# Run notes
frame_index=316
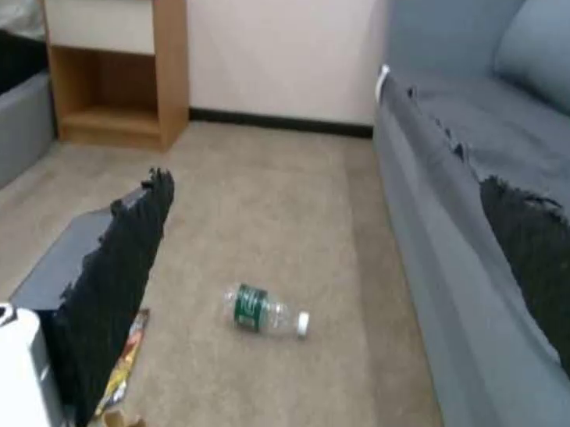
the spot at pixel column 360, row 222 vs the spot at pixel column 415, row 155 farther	spot at pixel column 360, row 222
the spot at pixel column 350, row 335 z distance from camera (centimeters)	78.9
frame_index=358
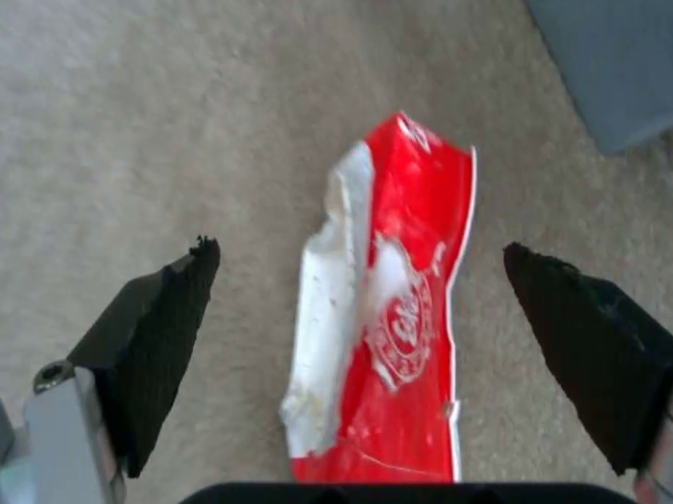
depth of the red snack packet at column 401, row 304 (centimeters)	15.2
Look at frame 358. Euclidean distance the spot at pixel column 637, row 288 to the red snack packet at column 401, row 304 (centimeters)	17.9
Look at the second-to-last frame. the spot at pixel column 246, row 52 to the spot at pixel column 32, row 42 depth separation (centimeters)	27.7
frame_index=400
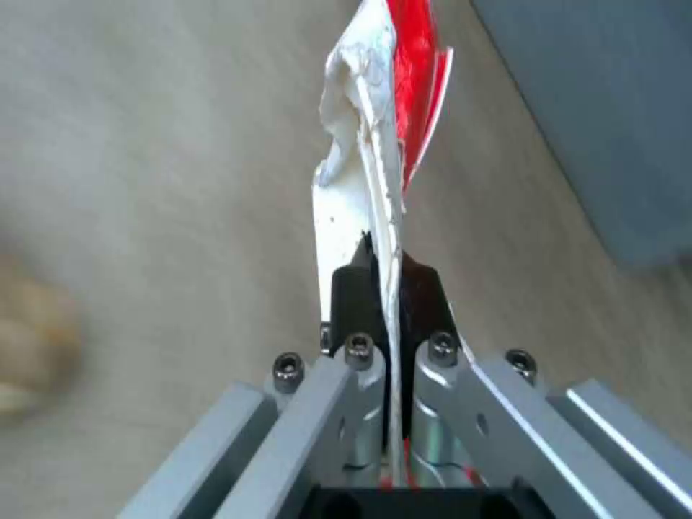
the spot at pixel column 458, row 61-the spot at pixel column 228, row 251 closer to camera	spot at pixel column 228, row 251
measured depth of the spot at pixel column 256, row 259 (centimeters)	25.6
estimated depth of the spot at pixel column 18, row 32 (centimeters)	30.5
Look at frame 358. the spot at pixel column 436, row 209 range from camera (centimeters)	17.0
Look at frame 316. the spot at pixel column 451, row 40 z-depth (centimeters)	133.2
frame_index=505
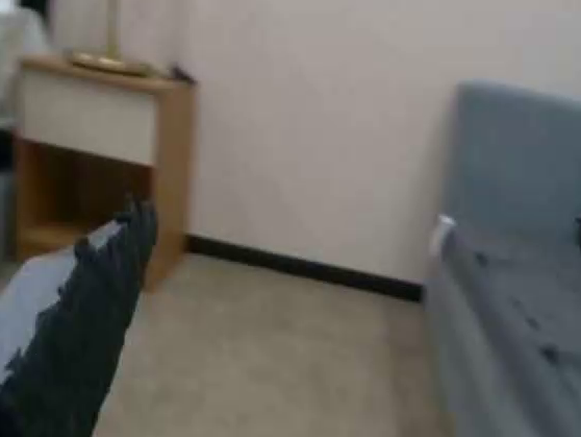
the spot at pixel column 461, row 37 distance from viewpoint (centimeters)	154.4
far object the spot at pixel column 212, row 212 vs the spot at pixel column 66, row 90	spot at pixel column 212, row 212
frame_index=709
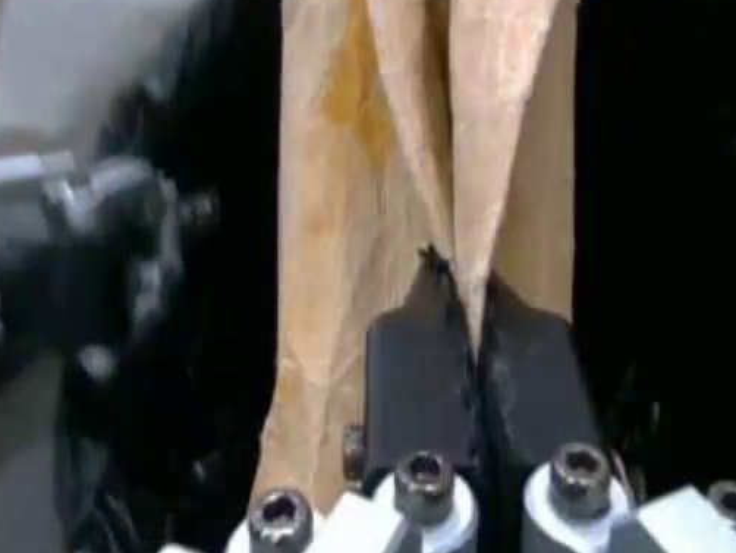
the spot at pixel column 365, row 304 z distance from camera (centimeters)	14.2
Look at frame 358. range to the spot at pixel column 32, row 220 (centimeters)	17.8
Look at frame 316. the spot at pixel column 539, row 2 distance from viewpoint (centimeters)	110.3
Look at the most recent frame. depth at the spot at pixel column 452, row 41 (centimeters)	12.2
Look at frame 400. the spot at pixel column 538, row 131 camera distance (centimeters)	29.1
